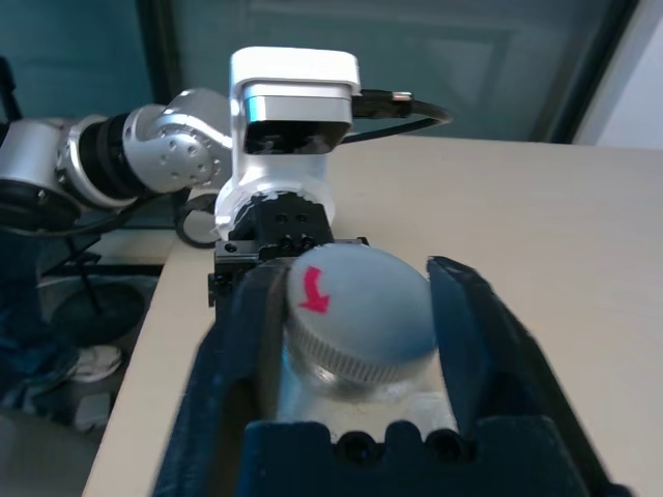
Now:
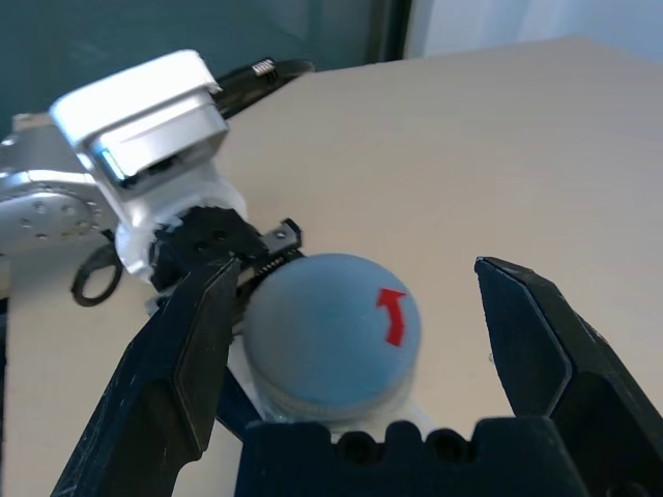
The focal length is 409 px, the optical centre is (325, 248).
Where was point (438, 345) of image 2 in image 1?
hidden
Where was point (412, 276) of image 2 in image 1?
hidden
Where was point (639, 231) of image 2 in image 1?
out of view
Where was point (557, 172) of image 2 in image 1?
out of view
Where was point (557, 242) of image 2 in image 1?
out of view
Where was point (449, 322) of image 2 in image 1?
hidden
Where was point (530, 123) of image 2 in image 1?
out of view
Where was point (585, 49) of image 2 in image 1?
out of view
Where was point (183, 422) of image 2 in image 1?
on the gripper
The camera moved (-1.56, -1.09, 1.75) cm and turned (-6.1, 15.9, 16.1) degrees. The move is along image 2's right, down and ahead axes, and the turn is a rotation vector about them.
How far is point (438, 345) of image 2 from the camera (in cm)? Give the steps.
In image 1: hidden, so can't triangulate
Depth ≈ 32.2 cm
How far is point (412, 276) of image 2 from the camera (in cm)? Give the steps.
In image 1: hidden, so can't triangulate
Depth ≈ 37.7 cm
